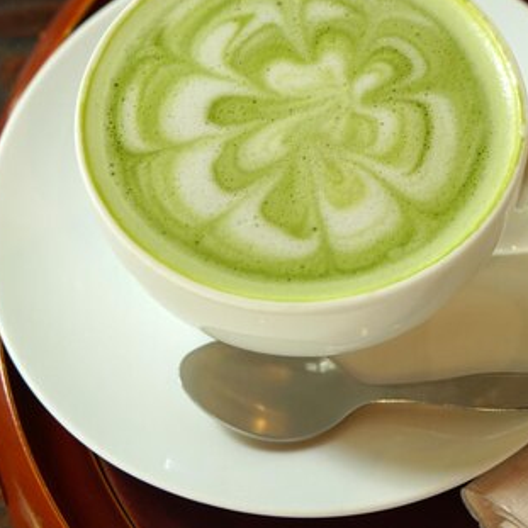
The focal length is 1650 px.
Please estimate how far the white ceramic cup at (515, 221) lies from the white cup on saucer at (331, 104). Report lengths in cm.
5.1
